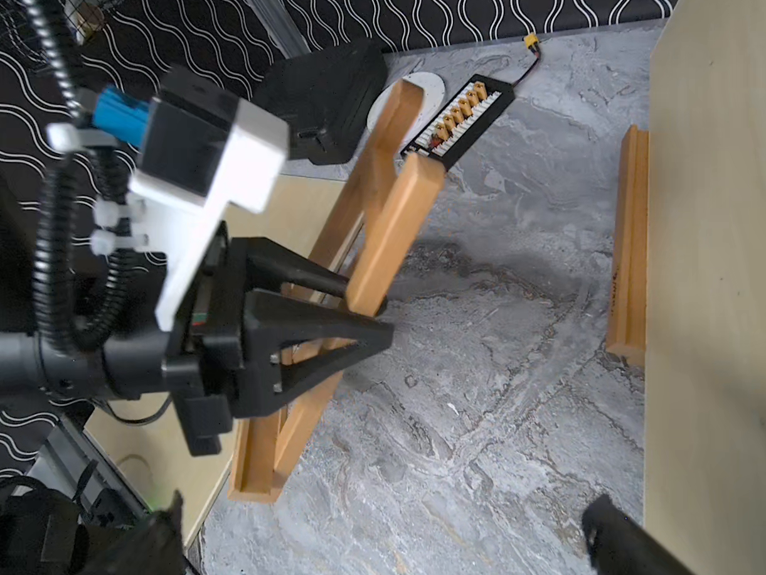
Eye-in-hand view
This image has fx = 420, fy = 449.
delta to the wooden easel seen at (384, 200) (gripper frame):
0 cm left, 3 cm up, 17 cm forward
